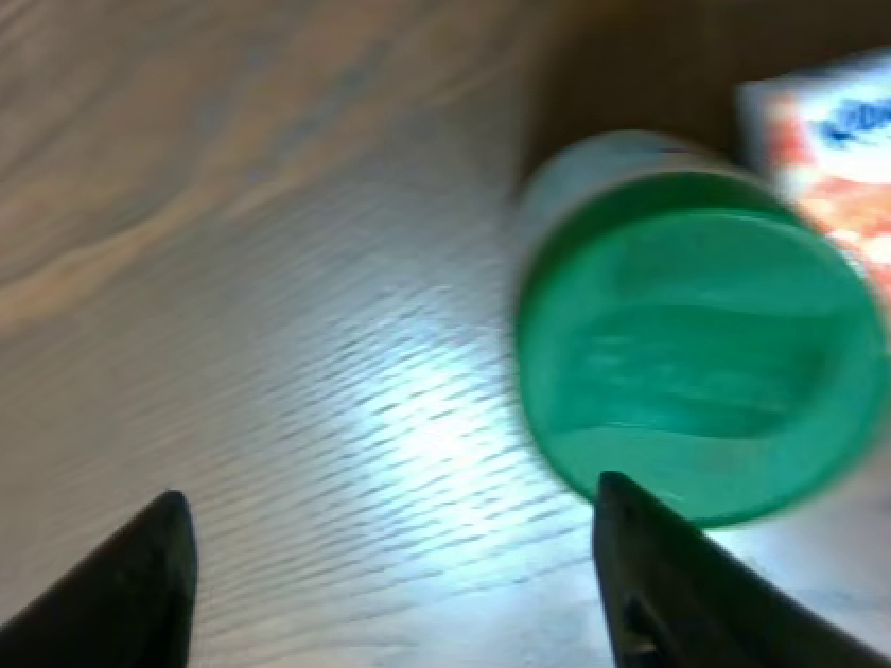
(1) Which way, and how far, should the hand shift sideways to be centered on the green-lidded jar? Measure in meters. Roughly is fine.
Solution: right: 0.06 m
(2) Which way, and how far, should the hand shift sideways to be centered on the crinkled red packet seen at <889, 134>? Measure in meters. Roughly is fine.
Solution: right: 0.12 m
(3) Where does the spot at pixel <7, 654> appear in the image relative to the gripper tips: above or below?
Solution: below
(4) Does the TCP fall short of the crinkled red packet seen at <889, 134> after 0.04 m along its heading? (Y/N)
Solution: Y
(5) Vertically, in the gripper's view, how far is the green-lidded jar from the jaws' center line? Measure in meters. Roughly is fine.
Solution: up: 0.01 m
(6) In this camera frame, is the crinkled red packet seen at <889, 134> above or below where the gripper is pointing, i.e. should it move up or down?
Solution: up
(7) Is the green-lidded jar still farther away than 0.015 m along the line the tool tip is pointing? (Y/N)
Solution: Y
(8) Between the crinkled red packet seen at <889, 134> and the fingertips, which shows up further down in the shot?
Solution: the fingertips
